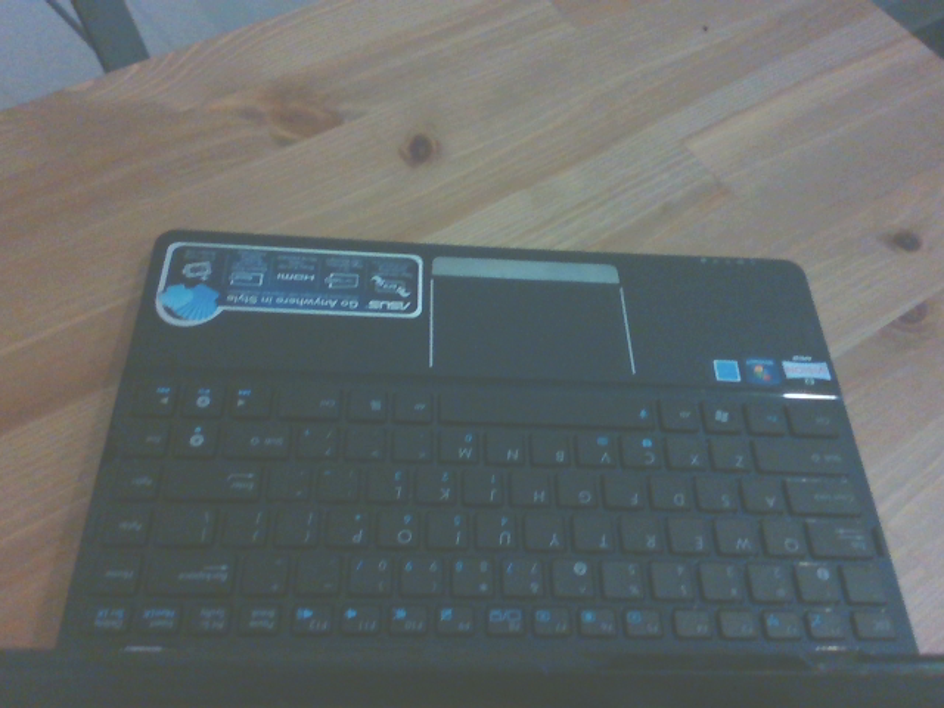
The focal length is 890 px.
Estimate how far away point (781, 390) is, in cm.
36.7
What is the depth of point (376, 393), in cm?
34.6
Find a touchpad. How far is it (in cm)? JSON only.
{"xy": [527, 329], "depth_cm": 36.9}
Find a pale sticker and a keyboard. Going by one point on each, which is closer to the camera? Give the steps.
Pale sticker: pixel (291, 285), depth ≈ 36.9 cm
Keyboard: pixel (487, 516), depth ≈ 32.3 cm
Depths: 32.3 < 36.9
Closer to the camera: keyboard
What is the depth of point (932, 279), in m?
0.434
